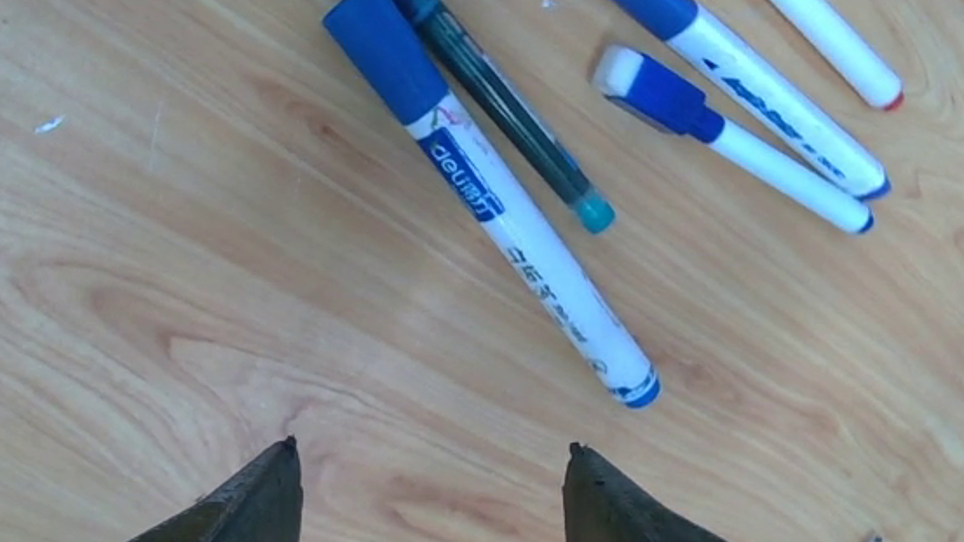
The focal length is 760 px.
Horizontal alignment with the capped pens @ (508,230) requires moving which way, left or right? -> right
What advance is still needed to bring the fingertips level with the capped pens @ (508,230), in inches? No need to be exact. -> about 3in
